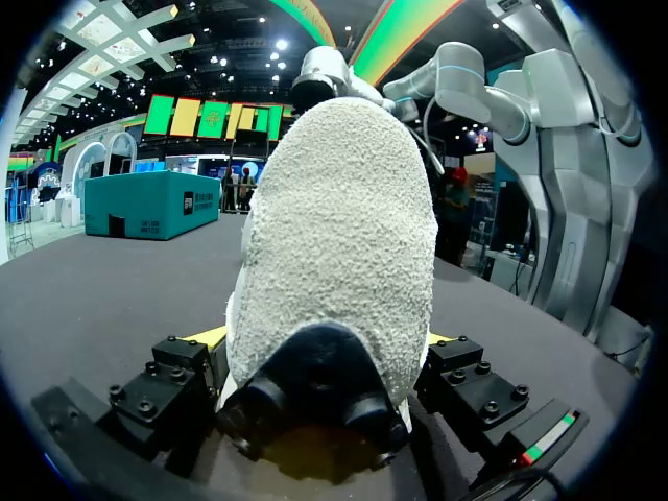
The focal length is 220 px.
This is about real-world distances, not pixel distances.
Q: Distance, point (149, 288) to point (197, 303)? Tell me briefly.
A: Looks like 6.9 centimetres.
Q: Check: point (500, 245) nearer than 300 centimetres to camera?
A: yes
Q: Which is nearer in depth, point (475, 381) or point (272, 72)? Tell me briefly.
A: Point (475, 381), it seems.
Q: Of point (197, 303) and point (160, 335), which has the smaller depth? Tell me briefly.
A: The closer one is point (160, 335).
Q: Point (169, 310) vs point (149, 288), which is nearer the lens? Tell me briefly.
A: It's point (169, 310).
